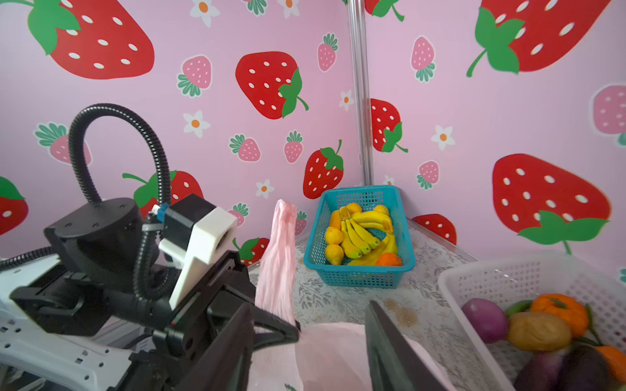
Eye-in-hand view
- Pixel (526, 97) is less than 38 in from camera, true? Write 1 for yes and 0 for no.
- 1
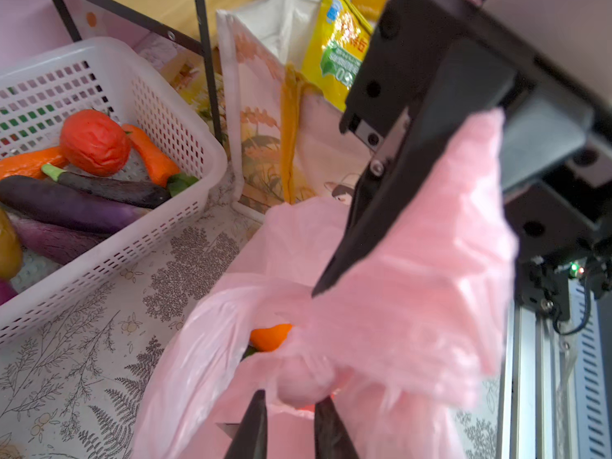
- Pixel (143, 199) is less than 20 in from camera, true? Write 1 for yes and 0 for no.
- 1
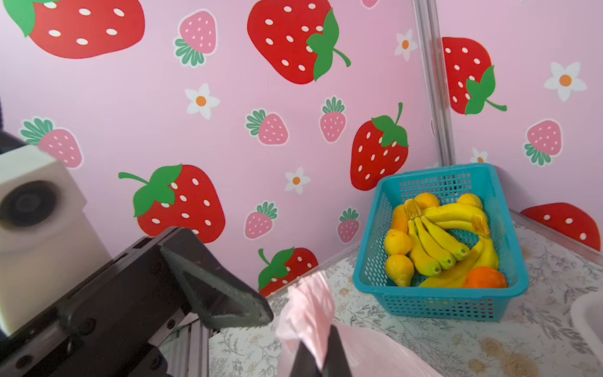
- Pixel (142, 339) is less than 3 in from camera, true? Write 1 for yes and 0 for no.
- 0
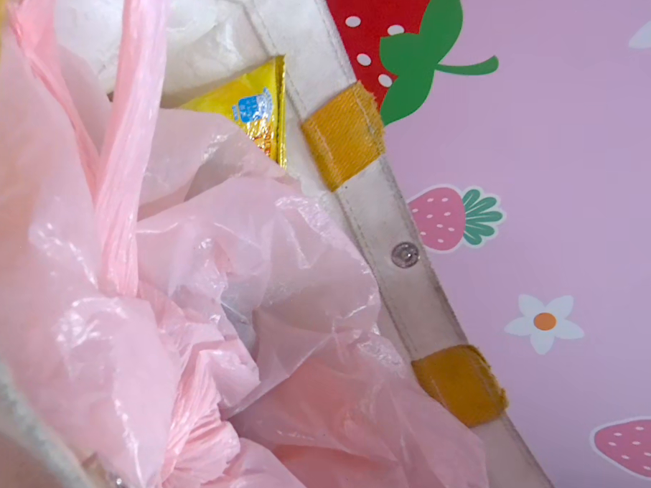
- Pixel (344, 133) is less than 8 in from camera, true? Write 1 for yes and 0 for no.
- 0
